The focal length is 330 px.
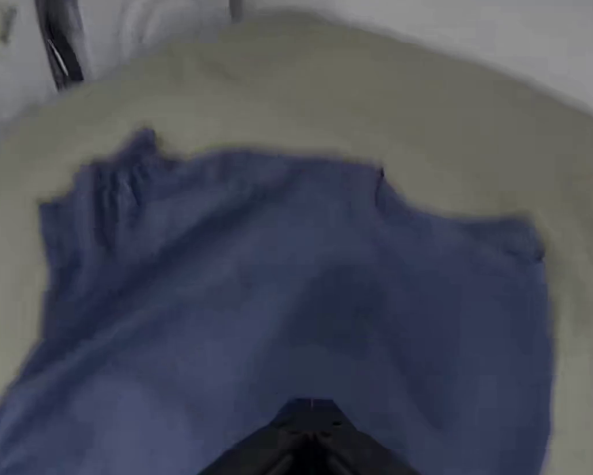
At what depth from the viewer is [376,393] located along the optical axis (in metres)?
0.17

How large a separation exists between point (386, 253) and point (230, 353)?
0.416 feet

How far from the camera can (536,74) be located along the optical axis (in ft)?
2.28

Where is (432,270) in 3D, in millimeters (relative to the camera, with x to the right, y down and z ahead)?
(97, 23, 218)

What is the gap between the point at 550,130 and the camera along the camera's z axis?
43.3 cm

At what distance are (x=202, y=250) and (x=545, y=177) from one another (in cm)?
39.0

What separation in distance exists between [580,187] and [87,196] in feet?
1.81

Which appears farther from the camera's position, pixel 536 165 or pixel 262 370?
pixel 536 165

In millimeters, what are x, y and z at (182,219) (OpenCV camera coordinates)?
(-87, -15, 239)

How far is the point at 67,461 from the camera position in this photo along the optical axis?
0.13 metres

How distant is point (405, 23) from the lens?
0.82 metres

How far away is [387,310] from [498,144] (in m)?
0.30

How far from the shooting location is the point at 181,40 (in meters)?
0.62

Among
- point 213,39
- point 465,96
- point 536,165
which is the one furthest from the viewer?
point 213,39

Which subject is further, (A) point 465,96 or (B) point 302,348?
(A) point 465,96

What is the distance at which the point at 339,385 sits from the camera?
0.17m

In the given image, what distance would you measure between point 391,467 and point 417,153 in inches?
12.39

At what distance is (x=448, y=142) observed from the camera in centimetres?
34.5

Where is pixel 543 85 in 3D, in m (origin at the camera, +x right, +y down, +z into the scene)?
(0.694, -0.456, 0.696)

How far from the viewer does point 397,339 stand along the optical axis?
188mm

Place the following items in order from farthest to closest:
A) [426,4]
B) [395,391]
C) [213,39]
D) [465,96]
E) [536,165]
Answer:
[426,4] > [213,39] > [465,96] > [536,165] > [395,391]

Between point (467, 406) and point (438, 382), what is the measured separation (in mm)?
24
